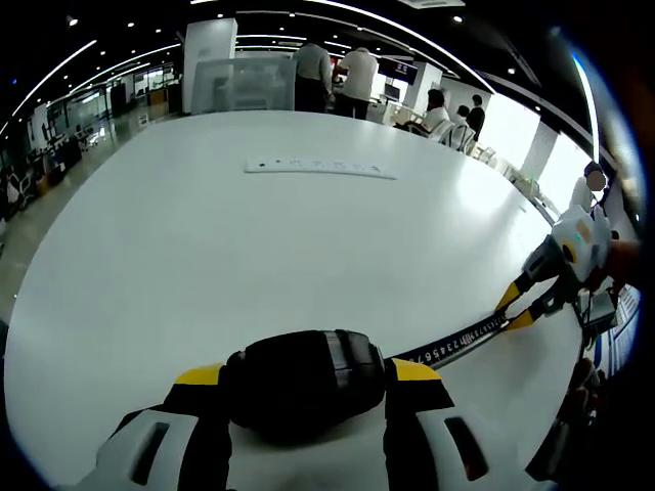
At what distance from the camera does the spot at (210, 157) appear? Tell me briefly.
Around 34.7 centimetres.
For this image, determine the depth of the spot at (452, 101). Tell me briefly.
Around 264.3 centimetres.
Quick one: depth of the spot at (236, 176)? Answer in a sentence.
It's 30.6 centimetres away.
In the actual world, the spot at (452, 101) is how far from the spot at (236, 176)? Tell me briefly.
Estimated: 459.2 centimetres.
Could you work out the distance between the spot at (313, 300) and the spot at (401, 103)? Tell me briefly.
Around 460.5 centimetres, point to point.
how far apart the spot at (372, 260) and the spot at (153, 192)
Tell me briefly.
Somewhere around 33.3 centimetres.
